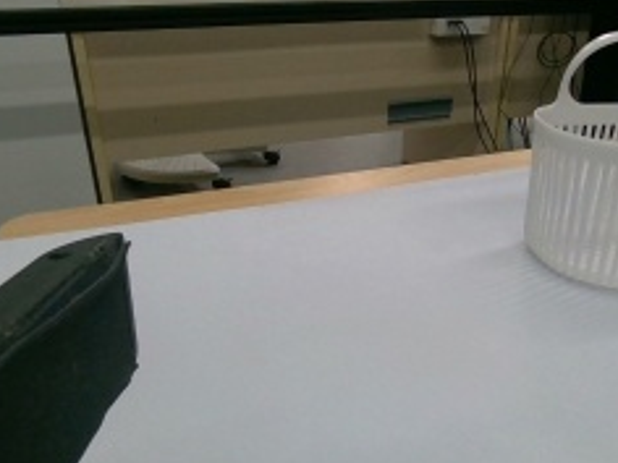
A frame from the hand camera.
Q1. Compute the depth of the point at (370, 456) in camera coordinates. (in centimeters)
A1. I'd say 23.2 centimeters.

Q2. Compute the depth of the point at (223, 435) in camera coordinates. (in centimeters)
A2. I'd say 24.5 centimeters.

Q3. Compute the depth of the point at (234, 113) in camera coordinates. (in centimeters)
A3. I'd say 149.8 centimeters.

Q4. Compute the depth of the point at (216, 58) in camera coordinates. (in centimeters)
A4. I'd say 141.3 centimeters.

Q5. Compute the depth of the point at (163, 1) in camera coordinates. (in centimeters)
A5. I'd say 129.2 centimeters.

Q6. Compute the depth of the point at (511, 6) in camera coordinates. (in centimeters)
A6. I'd say 125.3 centimeters.

